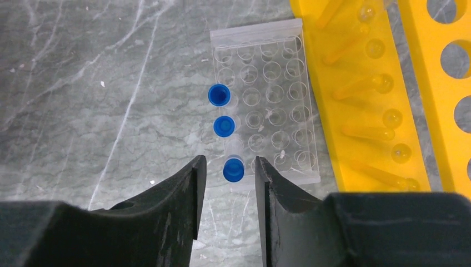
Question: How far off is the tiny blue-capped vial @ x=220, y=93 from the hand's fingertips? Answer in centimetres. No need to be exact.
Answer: roughly 4 cm

